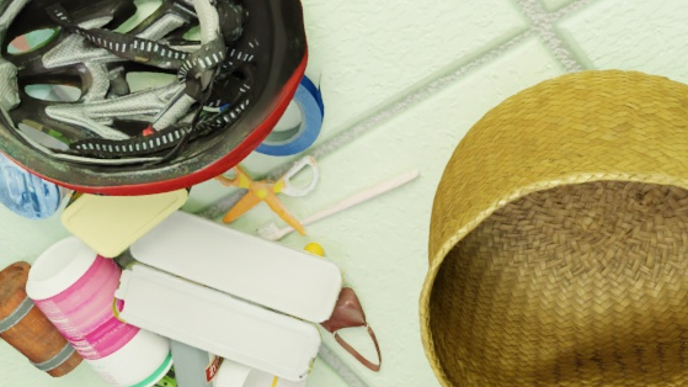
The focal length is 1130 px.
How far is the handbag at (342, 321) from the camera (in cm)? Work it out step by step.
Edge pixels: (345, 286), (376, 372)
True size parallel to the image plane ≈ 9.4 cm
Size in pixels = √((376 - 345)² + (372 - 286)²) = 91 px
Depth = focal length · true size / size in pixels = 1130 · 9.4 / 91 = 116.7 cm
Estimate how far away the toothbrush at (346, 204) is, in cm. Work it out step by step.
Edge pixels: (261, 237), (416, 170)
True size parallel to the image plane ≈ 15.8 cm
Size in pixels = √((416 - 261)² + (237 - 170)²) = 169 px
Depth = focal length · true size / size in pixels = 1130 · 15.8 / 169 = 105.6 cm
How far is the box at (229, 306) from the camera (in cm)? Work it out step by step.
Edge pixels: (130, 246), (331, 315)
True size parallel to the image plane ≈ 20.6 cm
Size in pixels = √((331 - 130)² + (315 - 246)²) = 213 px
Depth = focal length · true size / size in pixels = 1130 · 20.6 / 213 = 109.3 cm
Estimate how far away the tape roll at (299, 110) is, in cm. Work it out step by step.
Edge pixels: (311, 77), (262, 154)
True size parallel to the image plane ≈ 8.1 cm
Size in pixels = √((311 - 262)² + (154 - 77)²) = 91 px
Depth = focal length · true size / size in pixels = 1130 · 8.1 / 91 = 100.6 cm
